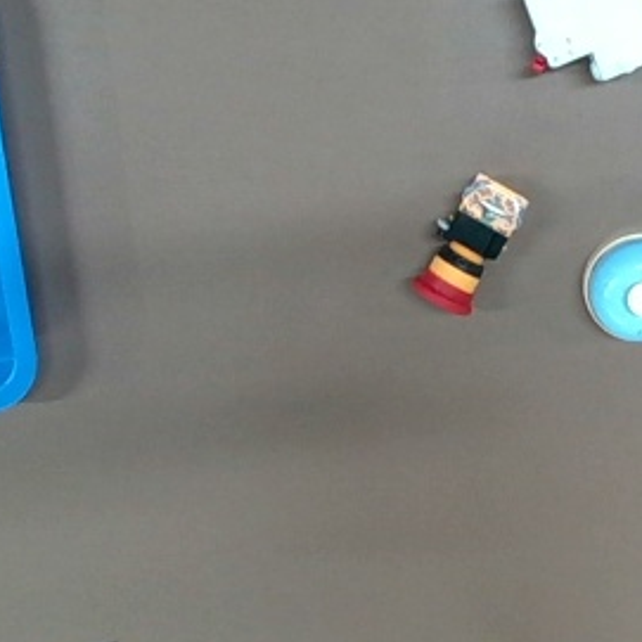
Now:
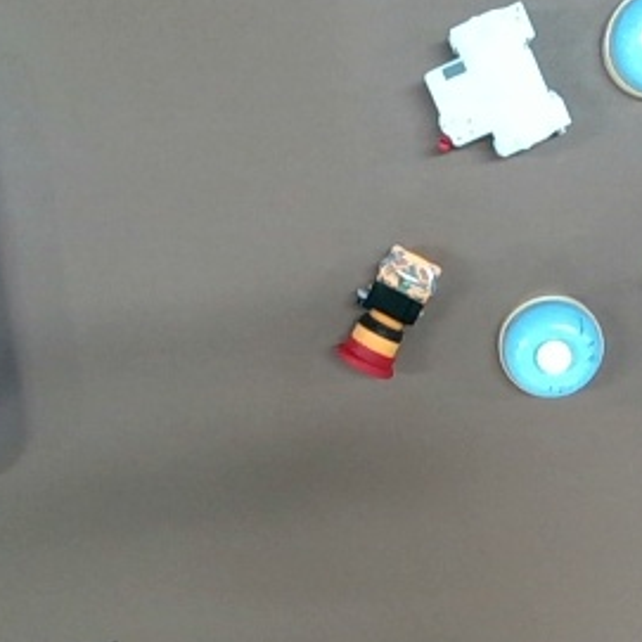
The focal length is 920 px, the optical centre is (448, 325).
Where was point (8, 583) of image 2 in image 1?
[66, 510]
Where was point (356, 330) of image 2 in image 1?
[434, 262]
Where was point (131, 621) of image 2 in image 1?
[188, 553]
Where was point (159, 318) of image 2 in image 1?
[227, 243]
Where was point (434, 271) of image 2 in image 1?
[521, 203]
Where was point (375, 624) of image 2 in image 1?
[440, 567]
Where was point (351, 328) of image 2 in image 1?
[429, 260]
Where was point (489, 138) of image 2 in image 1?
[587, 60]
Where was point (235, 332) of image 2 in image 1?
[306, 261]
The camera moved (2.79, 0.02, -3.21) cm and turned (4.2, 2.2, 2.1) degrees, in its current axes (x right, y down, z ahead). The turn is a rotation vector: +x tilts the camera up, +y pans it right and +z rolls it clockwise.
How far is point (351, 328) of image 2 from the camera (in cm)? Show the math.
Match in image 1: (429, 260)
Lens distortion: small
Without the rotation = (429, 260) rotated by (-4.2, -2.2, -2.1) degrees = (393, 329)
Parallax in x = 393 − 351 = 42 px
Pixels from centre = 393 − 448 = -55 px
Depth = (focal length × move right − pixels from centre × move ahead) / parallax = (920 × 2.79 − (-55) × (-3.21)) / 42 = (2566.8 − 176.55) / 42 = 2390.25 / 42 = 56.9 cm
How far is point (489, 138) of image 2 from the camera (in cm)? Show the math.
Match in image 1: (587, 60)
Lens distortion: small
Without the rotation = (587, 60) rotated by (-4.2, -2.2, -2.1) degrees = (541, 129)
Parallax in x = 541 − 489 = 52 px
Pixels from centre = 541 − 448 = 93 px
Depth = (focal length × move right − pixels from centre × move ahead) / parallax = (920 × 2.79 − 93 × (-3.21)) / 52 = (2566.8 − (-298.53)) / 52 = 2865.33 / 52 = 55.1 cm
